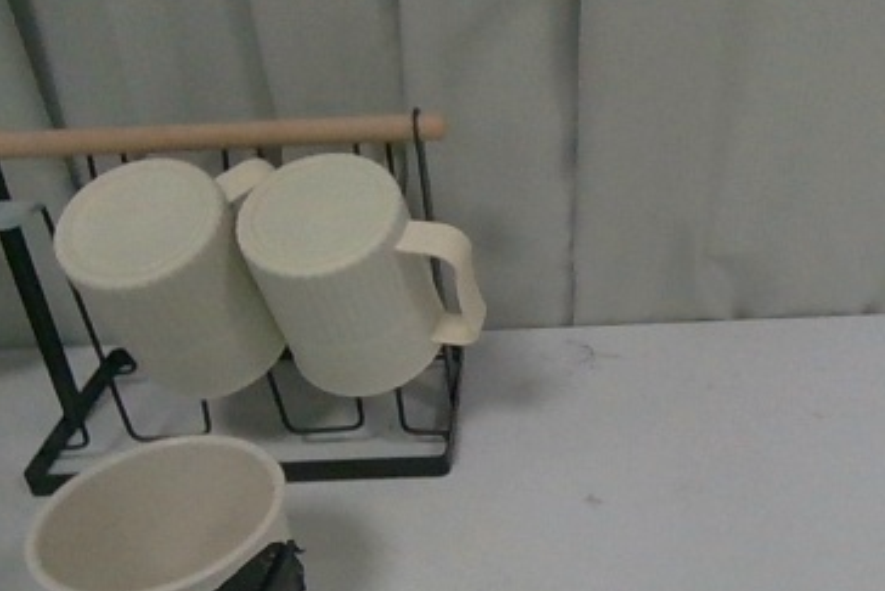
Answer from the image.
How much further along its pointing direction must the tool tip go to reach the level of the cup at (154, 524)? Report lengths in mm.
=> Around 237mm forward.
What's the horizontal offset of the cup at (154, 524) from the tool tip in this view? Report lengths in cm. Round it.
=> Probably 19cm to the left.
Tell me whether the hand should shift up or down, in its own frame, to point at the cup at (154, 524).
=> The gripper should go down.
